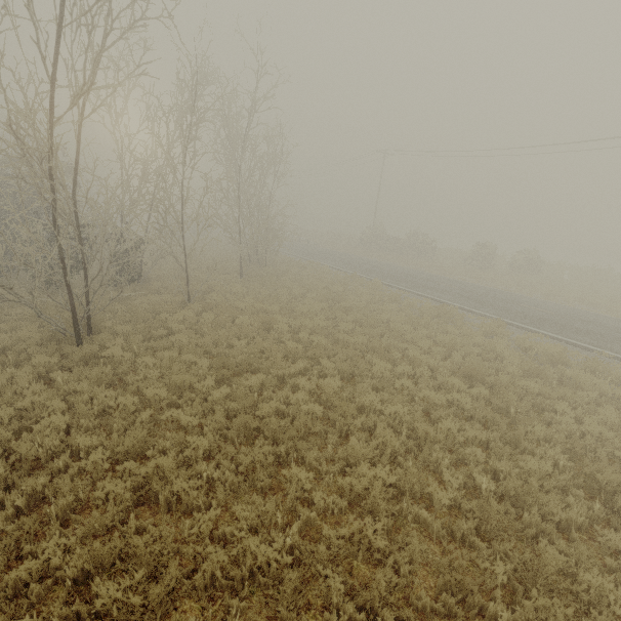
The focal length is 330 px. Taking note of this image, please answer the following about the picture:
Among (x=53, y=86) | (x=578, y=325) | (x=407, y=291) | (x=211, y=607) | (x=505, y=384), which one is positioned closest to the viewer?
(x=211, y=607)

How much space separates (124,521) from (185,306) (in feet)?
33.4

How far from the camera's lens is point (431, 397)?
27.9 ft

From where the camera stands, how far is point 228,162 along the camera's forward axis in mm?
22696

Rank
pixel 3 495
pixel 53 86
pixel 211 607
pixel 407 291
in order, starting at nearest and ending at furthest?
pixel 211 607 < pixel 3 495 < pixel 53 86 < pixel 407 291

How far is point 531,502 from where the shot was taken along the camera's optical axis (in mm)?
5465

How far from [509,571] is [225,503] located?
4.30m

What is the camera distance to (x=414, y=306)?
17.6m

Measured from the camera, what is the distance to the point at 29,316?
11.6m

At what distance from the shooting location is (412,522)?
5.47 meters

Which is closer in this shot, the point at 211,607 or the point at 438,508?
the point at 211,607

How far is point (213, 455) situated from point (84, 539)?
2255mm

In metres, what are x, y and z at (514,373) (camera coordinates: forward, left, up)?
(10.40, -6.42, -1.99)

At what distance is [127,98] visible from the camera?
50.9 feet

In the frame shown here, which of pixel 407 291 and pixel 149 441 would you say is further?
pixel 407 291

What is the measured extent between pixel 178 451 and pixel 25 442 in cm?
285

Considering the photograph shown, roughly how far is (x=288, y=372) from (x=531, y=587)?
649 cm

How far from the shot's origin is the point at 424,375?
32.3ft

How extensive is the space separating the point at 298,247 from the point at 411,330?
27100mm

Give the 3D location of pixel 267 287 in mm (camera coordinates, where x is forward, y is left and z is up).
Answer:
(18892, 2465, 1323)

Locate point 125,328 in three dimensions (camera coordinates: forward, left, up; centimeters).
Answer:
(1114, 634, -62)

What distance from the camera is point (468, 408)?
323 inches
